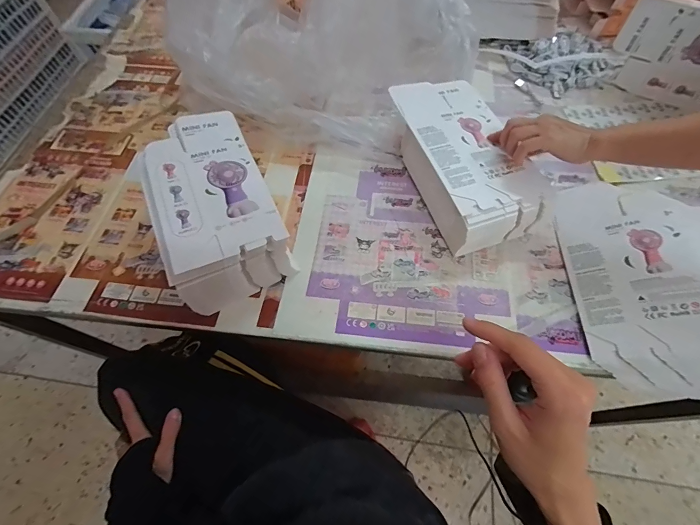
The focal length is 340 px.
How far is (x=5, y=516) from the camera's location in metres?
0.981

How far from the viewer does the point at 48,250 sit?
0.510 meters

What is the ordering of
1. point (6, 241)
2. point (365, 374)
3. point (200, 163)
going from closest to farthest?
point (200, 163) → point (6, 241) → point (365, 374)

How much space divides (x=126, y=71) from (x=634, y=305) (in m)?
0.938

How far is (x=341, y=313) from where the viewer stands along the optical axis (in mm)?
443

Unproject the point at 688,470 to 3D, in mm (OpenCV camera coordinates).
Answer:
(950, 585, 933)

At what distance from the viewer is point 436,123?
1.657 ft

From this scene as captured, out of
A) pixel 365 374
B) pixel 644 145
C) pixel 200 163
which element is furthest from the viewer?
pixel 365 374

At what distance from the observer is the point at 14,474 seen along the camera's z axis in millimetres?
1030

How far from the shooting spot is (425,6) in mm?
596

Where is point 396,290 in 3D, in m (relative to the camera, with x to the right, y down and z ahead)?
(0.063, 0.038, 0.456)

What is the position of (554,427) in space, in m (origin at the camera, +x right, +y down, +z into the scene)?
(0.130, 0.105, 0.214)

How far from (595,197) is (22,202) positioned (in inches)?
33.65

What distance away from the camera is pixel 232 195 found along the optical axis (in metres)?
0.441

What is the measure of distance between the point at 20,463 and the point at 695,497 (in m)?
1.921

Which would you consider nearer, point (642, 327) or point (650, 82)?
point (642, 327)

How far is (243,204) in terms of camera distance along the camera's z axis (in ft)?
1.423

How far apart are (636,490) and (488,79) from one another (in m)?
1.115

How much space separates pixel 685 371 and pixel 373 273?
0.358 metres

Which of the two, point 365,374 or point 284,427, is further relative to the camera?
point 365,374

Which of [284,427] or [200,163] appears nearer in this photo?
[200,163]

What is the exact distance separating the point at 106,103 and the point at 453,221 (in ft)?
2.180

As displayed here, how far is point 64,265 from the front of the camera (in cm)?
49.0
